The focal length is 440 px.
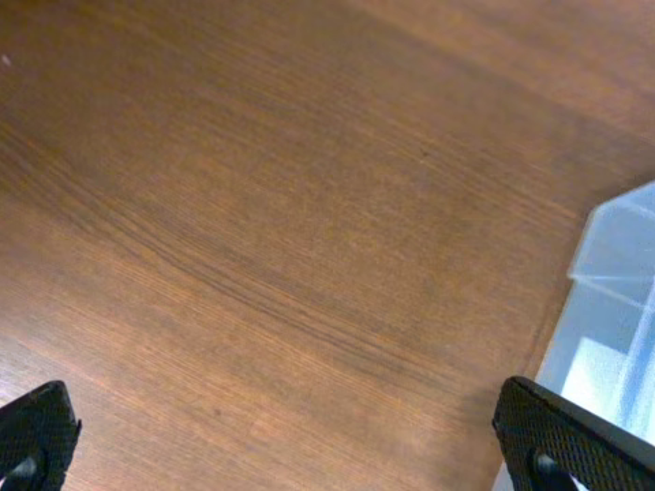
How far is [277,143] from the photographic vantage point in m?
0.365

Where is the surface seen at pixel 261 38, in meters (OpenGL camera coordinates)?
(-0.057, 0.176, -0.373)

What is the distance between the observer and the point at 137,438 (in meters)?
0.331

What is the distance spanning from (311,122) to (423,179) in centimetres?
10.4

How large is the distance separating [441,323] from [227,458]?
0.198 metres

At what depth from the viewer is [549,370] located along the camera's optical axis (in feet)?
1.186

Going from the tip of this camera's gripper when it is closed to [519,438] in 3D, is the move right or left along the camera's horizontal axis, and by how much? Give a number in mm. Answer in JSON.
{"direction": "right", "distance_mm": 47}

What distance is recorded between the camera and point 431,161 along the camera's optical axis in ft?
1.224

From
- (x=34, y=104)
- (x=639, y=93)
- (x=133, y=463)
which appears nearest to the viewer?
(x=133, y=463)

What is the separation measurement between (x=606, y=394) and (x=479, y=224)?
165 mm

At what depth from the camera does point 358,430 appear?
345 millimetres

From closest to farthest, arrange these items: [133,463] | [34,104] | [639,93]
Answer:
[133,463] < [34,104] < [639,93]

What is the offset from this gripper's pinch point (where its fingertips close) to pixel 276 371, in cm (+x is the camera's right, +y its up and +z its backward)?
(-3.2, -6.5, -25.0)

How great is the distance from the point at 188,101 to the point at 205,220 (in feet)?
0.335

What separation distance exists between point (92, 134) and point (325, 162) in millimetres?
196

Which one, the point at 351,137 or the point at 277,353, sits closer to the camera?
the point at 277,353

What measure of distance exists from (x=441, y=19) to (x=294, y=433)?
1.193 ft

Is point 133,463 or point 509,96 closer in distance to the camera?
point 133,463

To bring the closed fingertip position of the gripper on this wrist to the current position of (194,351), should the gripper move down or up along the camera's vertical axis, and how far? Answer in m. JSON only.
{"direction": "down", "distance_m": 0.049}

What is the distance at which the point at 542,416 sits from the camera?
0.273 ft

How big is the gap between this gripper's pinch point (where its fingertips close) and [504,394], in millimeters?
47

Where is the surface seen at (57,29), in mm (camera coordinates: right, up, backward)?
(-232, 187, -361)

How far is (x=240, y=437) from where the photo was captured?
0.338m

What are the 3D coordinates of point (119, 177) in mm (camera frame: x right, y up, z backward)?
(-171, 56, -351)

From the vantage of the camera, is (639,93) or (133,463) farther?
(639,93)

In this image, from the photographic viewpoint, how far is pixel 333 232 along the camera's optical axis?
0.360 m

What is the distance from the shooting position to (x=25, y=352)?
0.330 metres
